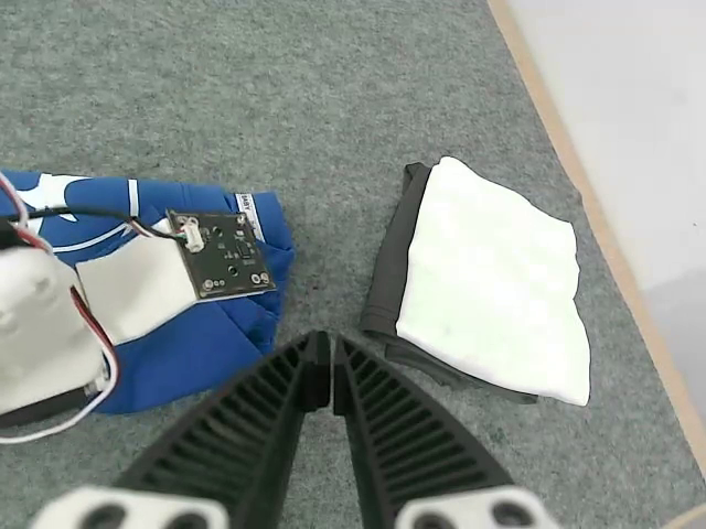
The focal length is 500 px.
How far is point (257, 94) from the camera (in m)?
0.414
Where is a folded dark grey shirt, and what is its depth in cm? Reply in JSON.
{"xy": [386, 277], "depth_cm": 36.7}
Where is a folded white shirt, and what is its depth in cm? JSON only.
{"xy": [485, 277], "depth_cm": 37.7}
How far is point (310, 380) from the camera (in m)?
0.121
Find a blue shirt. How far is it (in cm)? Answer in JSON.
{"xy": [211, 343], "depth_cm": 28.7}
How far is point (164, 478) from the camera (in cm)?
8.0
